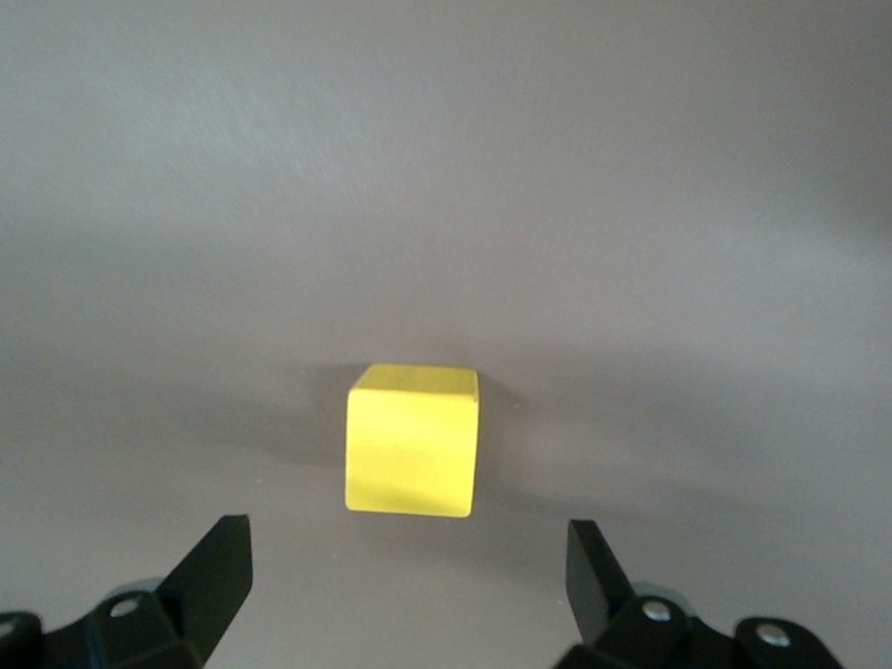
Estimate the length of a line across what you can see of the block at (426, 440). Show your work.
True size: about 5.0 cm
Edges: (346, 435), (478, 444)
Size in the image = sqrt((478 - 346)^2 + (444 - 435)^2) = 132 px
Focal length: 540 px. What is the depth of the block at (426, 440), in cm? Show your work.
Depth = focal length * true size / size in the image = 540 * 5.0 / 132 = 20.5 cm
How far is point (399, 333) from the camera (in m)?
0.25
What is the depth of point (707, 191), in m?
0.23
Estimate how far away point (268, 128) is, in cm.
23.3
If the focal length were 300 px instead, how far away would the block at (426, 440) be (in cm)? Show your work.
Depth = focal length * true size / size in the image = 300 * 5.0 / 132 = 11.4 cm
